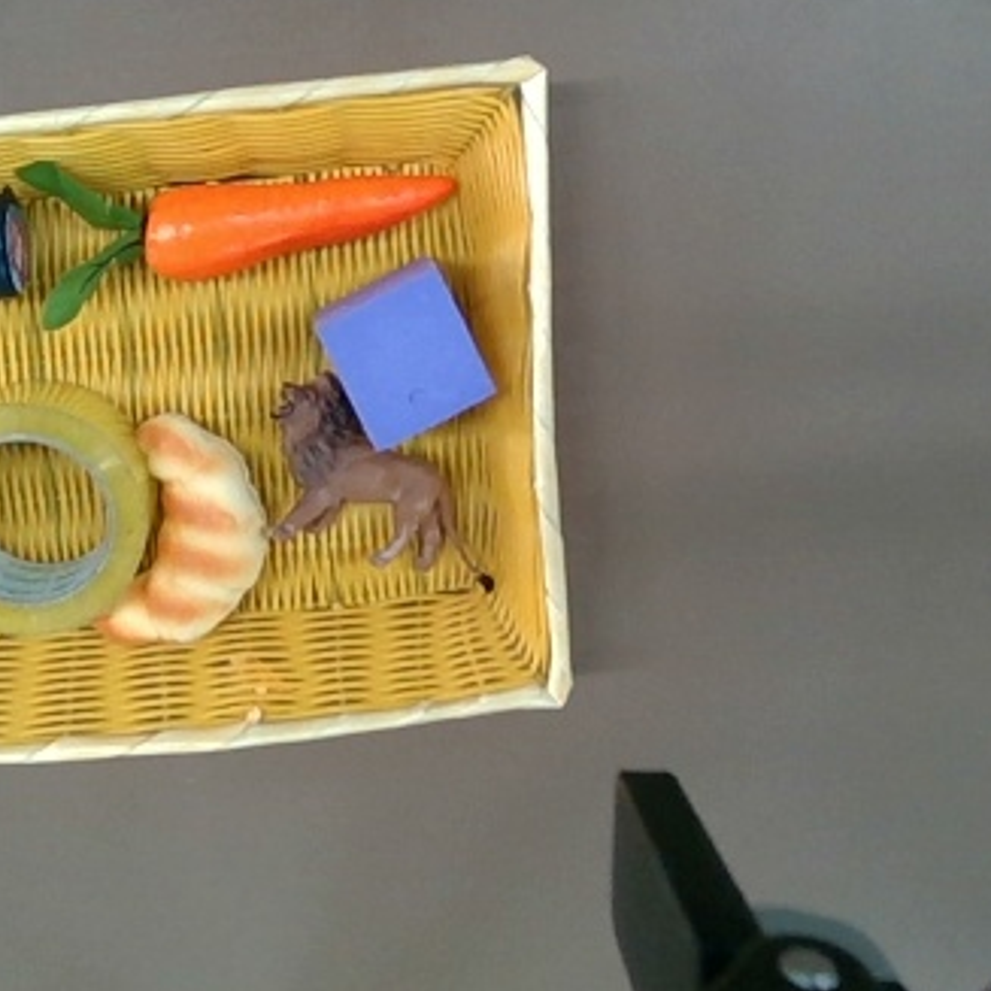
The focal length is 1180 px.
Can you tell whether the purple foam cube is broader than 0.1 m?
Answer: no
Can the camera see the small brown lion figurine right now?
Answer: yes
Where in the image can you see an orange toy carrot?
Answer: (292, 222)
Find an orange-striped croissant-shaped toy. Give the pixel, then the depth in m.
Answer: (189, 528), 0.550 m
